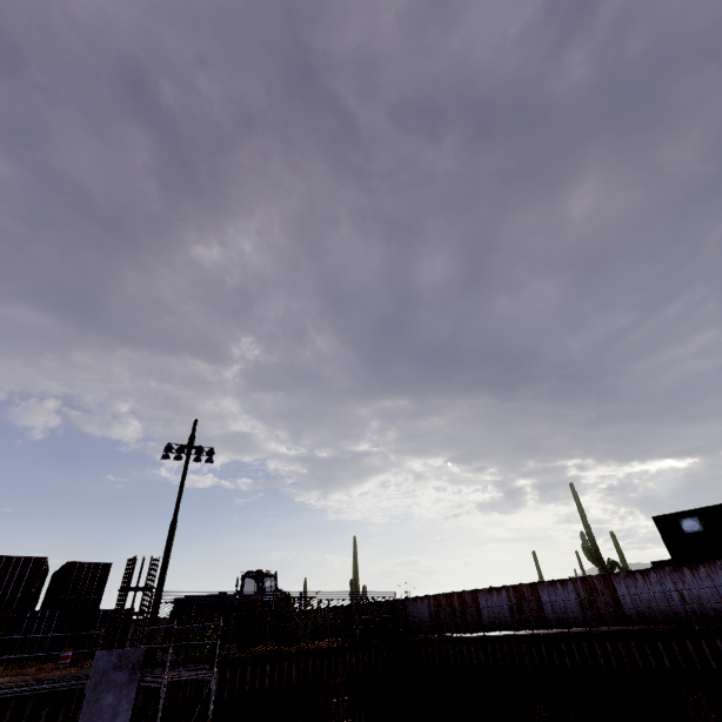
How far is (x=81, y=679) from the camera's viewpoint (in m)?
12.7

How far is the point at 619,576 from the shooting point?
1908 cm

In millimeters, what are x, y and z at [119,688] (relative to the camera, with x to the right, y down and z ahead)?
(-4081, 5520, 6400)

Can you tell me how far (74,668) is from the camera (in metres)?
18.0

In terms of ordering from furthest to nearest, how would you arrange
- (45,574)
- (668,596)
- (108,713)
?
1. (45,574)
2. (668,596)
3. (108,713)

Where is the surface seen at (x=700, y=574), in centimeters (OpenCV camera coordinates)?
(1534, 966, 1702)

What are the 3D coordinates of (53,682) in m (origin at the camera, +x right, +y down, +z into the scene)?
(-9.86, 10.29, 12.16)

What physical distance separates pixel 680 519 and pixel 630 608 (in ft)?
28.0

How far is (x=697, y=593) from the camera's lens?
1687 cm

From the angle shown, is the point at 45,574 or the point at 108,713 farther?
the point at 45,574

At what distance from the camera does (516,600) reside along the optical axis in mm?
22107

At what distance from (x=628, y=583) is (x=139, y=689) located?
22250 mm

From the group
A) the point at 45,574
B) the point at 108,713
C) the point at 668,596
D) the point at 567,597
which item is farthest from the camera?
the point at 45,574

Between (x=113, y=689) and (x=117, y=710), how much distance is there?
0.31 meters

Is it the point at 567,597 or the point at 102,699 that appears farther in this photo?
the point at 567,597

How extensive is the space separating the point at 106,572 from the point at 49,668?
6864 millimetres

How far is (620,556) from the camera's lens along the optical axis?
2672cm

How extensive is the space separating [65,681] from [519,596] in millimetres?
21476

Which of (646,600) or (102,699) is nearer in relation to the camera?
(102,699)

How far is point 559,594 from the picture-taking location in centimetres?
2067

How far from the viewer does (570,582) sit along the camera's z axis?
806 inches

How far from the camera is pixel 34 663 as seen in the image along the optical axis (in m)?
17.5

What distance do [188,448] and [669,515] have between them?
2826cm
